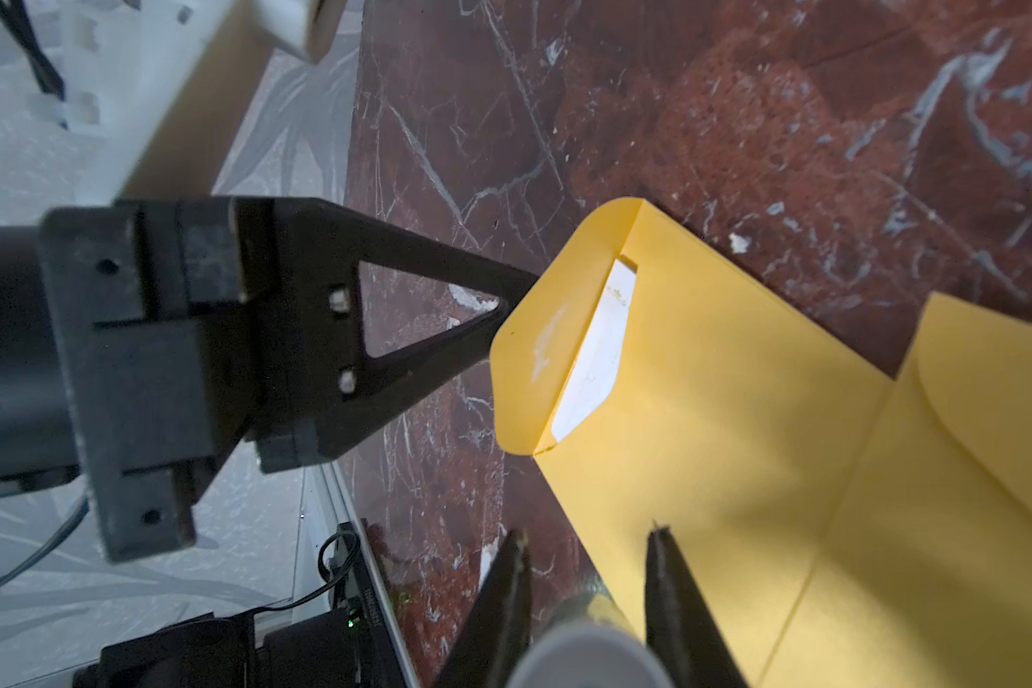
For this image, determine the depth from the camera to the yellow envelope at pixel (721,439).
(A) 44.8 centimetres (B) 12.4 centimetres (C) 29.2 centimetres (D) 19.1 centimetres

B

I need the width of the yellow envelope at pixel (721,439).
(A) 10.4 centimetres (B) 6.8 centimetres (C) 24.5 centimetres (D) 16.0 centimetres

A

